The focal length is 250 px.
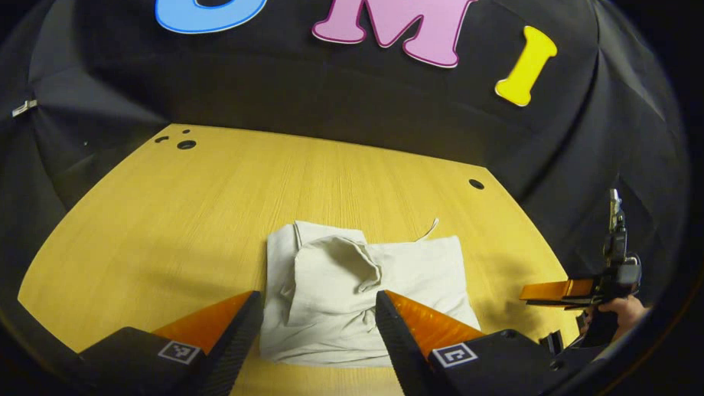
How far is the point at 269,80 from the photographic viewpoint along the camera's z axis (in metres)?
0.48

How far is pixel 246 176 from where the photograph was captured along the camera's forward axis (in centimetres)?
46.7

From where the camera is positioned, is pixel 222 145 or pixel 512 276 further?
pixel 222 145

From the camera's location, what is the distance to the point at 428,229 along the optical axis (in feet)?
1.49

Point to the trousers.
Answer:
(362, 296)

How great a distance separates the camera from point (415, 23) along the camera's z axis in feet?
1.20

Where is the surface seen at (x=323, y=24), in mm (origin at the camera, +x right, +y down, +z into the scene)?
(-44, -391, 370)

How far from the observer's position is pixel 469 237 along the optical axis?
1.496 feet

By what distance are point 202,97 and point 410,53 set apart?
20.45 inches

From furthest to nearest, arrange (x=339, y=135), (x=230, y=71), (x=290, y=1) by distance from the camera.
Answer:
(x=339, y=135) > (x=230, y=71) > (x=290, y=1)

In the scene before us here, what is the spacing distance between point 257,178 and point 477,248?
1.539 ft

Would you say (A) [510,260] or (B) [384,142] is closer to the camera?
(A) [510,260]

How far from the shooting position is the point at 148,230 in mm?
289

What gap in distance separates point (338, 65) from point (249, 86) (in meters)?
0.22

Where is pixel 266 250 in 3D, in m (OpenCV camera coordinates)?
(-0.121, 0.088, 0.331)

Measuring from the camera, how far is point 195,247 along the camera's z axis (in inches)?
11.75

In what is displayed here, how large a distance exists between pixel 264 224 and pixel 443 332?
0.34 m

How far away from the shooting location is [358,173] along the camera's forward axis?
560mm
